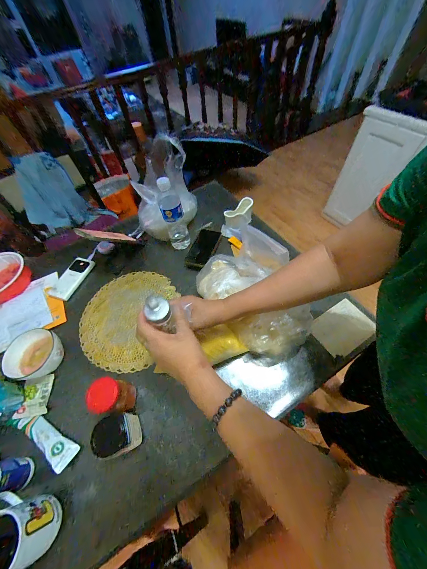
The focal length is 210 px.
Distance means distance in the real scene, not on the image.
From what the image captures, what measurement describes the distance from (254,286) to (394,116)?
4.421 ft

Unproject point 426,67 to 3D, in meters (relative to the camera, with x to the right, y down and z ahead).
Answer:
(0.956, -0.974, 0.953)

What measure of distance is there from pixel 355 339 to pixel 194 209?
61.9 cm

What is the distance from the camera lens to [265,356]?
1.669 feet

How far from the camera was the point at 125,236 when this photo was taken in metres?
0.666

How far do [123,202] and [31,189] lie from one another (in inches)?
22.69

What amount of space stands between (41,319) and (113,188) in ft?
5.698

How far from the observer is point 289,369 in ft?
1.607

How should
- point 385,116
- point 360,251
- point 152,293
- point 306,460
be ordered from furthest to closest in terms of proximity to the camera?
1. point 385,116
2. point 306,460
3. point 152,293
4. point 360,251

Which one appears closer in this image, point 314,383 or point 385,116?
point 314,383

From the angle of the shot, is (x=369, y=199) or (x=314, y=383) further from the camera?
(x=369, y=199)

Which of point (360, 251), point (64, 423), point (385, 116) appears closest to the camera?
point (360, 251)

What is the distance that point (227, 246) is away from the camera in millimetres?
696

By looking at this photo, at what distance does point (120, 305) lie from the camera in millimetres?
615

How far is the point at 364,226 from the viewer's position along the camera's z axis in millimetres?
314

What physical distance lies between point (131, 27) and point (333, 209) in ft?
4.976

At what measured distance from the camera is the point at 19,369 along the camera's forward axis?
1.619ft

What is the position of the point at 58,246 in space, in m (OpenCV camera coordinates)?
(-1.128, -0.274, 1.543)

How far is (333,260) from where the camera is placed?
35.1cm

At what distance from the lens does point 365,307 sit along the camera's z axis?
1.783ft

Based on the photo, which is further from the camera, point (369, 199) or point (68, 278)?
point (369, 199)

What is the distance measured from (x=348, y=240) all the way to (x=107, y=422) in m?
0.525

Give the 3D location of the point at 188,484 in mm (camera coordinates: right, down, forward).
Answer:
(-46, 373, 396)
